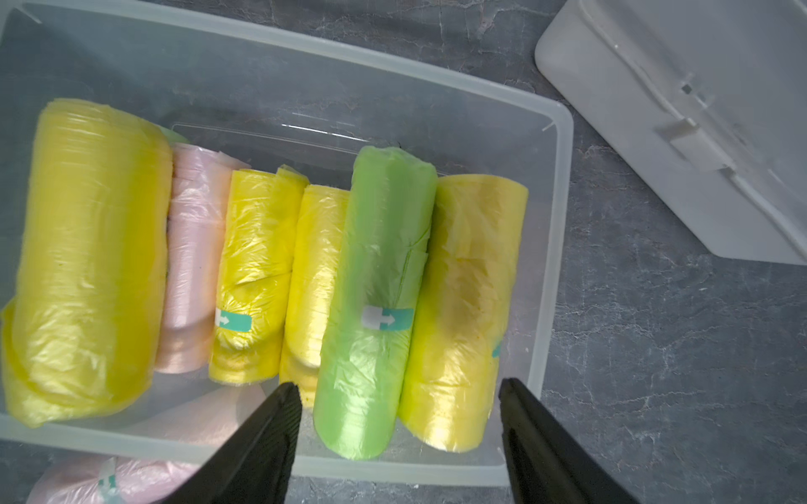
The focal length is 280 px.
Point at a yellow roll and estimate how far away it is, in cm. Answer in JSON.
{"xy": [467, 305], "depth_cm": 14.3}
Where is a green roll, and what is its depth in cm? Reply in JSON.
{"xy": [375, 297], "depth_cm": 13.8}
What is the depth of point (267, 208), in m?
0.18
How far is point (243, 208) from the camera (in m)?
0.18
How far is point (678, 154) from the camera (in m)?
0.21
